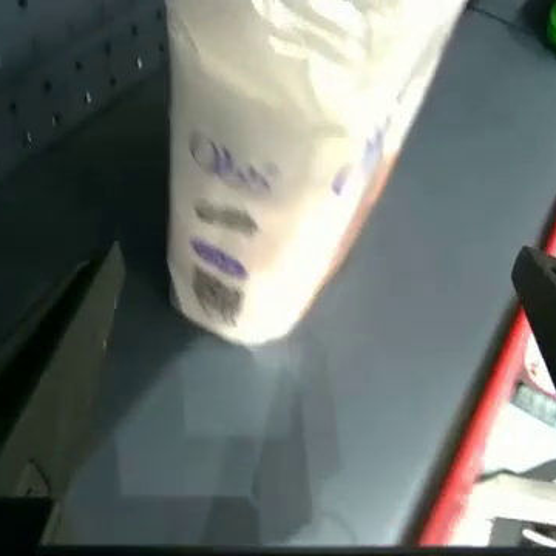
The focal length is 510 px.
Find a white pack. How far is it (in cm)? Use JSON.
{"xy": [303, 74], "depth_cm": 12.7}
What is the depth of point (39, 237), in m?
0.289
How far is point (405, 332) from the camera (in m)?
0.268
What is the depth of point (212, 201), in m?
0.170
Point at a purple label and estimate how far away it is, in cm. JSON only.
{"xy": [213, 255], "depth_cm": 19.5}
